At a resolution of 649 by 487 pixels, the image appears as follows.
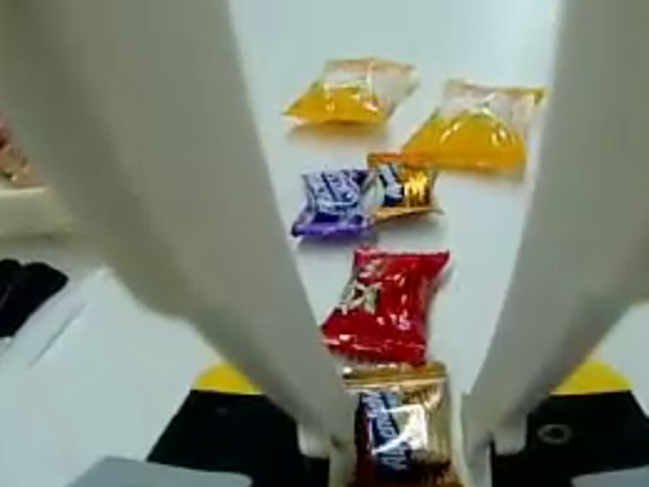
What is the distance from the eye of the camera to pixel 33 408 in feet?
0.451

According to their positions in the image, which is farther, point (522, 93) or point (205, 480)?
point (522, 93)

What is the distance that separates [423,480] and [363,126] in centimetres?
16.8

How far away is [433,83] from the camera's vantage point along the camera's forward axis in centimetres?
26.8

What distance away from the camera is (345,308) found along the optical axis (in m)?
0.148

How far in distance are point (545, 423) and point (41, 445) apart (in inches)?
5.11

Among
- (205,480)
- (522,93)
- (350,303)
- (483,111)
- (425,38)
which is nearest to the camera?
(205,480)

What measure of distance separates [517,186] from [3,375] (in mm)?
198

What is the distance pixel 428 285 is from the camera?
154 millimetres

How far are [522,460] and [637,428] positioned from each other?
0.020 meters

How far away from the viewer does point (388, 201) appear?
0.603 feet

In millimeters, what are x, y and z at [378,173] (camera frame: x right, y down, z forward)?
(20, -26, 196)

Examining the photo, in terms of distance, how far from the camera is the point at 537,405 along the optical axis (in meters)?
0.079

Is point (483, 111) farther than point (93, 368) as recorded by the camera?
Yes

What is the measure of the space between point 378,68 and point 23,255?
18.8 cm

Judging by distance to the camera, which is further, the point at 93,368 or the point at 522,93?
the point at 522,93

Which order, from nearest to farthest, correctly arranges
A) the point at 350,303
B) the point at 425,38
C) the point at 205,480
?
the point at 205,480 → the point at 350,303 → the point at 425,38

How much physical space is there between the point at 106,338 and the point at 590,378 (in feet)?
0.450

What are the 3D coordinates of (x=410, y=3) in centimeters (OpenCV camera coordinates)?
(6.6, -18.8, 38.1)

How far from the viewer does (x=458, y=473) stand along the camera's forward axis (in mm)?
115

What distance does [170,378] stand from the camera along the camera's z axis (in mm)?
146

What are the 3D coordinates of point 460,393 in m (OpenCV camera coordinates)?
(0.034, 0.040, 0.132)

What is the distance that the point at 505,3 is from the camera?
1.211 feet
